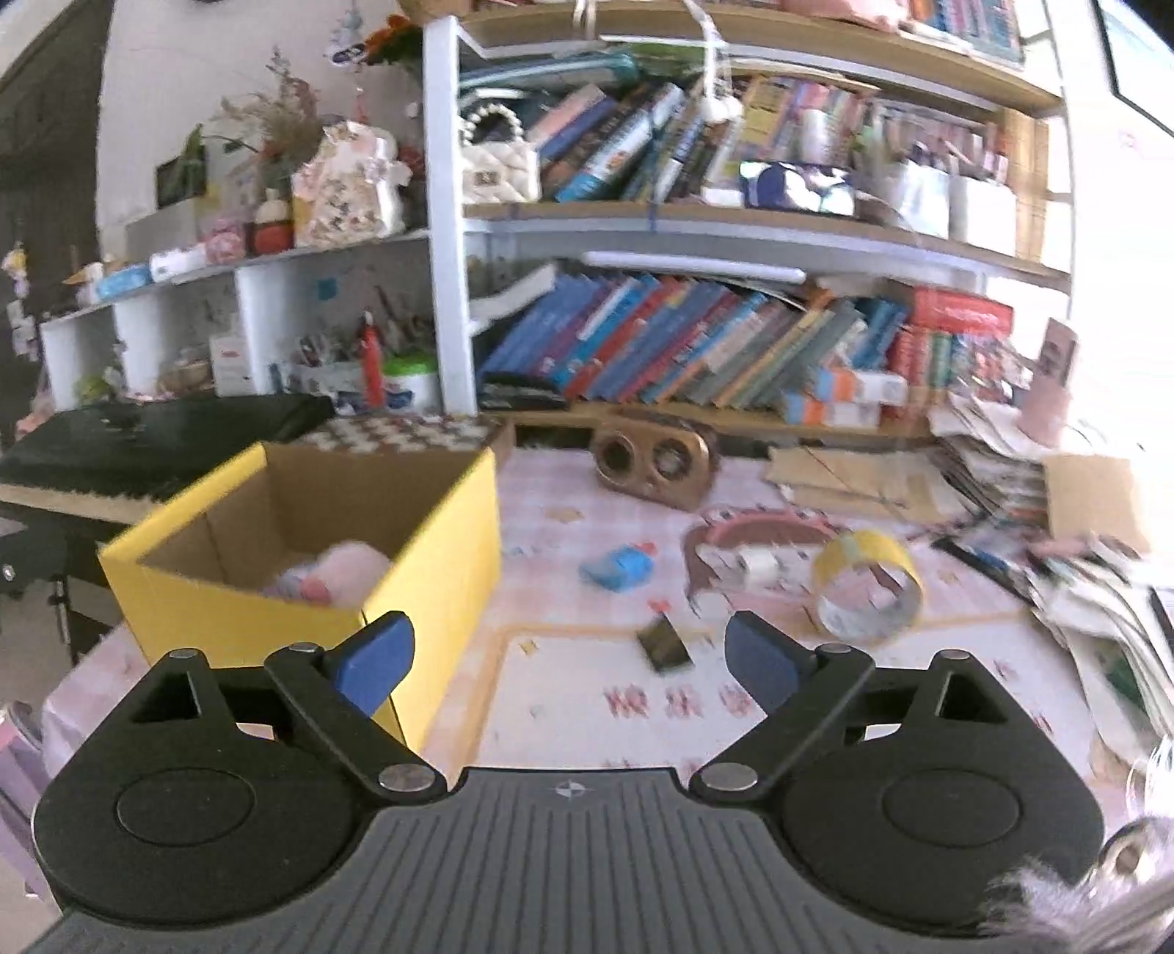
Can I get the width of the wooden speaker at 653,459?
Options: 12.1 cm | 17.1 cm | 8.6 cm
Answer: 8.6 cm
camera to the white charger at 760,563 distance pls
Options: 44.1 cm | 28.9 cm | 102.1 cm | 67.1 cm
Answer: 44.1 cm
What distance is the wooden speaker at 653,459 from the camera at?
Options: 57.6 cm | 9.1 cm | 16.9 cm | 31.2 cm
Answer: 57.6 cm
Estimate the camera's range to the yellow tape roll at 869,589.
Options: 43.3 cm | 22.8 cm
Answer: 43.3 cm
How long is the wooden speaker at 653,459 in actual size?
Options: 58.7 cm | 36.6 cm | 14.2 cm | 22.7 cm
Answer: 14.2 cm
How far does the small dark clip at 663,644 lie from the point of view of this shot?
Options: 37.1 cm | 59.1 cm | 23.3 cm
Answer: 37.1 cm
